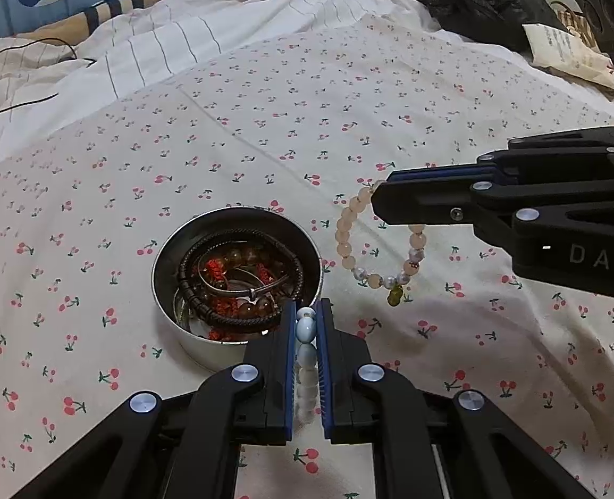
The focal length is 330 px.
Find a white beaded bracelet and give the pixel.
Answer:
(307,368)

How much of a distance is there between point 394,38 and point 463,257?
547mm

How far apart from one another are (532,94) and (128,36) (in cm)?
86.3

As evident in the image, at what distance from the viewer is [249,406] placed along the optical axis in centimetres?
7.3

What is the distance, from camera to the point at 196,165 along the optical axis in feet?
1.001

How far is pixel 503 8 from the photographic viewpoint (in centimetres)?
54.6

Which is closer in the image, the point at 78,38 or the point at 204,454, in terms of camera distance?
the point at 204,454

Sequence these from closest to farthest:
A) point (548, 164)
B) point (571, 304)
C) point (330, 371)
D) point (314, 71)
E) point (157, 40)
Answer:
point (330, 371)
point (548, 164)
point (571, 304)
point (314, 71)
point (157, 40)

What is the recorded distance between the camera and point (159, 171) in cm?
30.0

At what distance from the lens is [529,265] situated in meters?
0.079

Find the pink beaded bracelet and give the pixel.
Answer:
[345, 247]

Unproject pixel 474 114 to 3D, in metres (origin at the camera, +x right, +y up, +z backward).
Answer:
(0.222, 0.173, -0.363)

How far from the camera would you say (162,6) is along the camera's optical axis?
637 millimetres

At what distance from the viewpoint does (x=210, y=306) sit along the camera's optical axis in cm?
18.0

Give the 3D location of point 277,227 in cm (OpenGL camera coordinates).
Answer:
(-1.9, 1.4, -21.0)

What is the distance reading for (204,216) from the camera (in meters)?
0.204

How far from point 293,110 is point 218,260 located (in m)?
0.243

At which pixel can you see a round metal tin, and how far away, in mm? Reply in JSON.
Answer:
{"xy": [195, 348], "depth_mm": 158}

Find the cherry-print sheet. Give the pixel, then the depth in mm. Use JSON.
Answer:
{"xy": [36, 283], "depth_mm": 201}

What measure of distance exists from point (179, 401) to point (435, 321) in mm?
174

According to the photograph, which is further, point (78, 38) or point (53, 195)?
point (78, 38)
